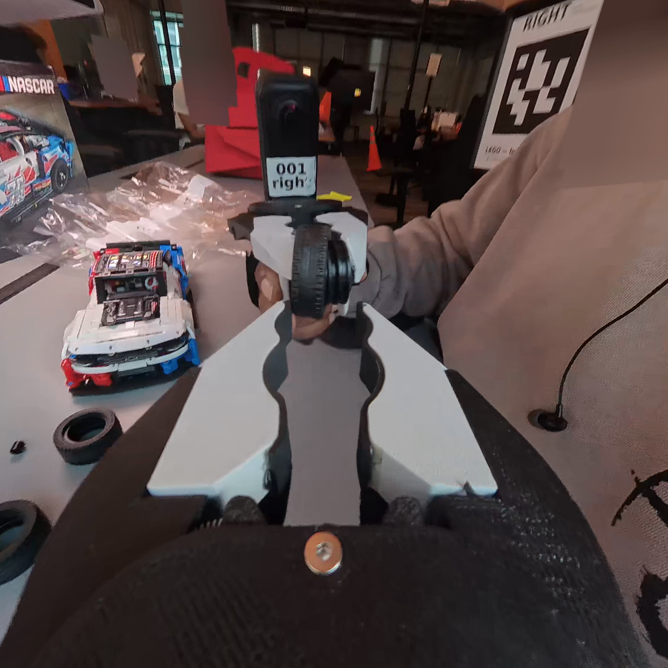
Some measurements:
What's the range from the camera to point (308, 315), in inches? 5.6 inches
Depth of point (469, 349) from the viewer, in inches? 11.8 inches
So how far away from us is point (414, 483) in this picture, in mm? 65 millimeters
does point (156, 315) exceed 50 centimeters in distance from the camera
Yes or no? no
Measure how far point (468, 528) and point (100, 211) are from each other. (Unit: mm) 682 millimeters
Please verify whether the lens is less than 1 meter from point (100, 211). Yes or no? yes
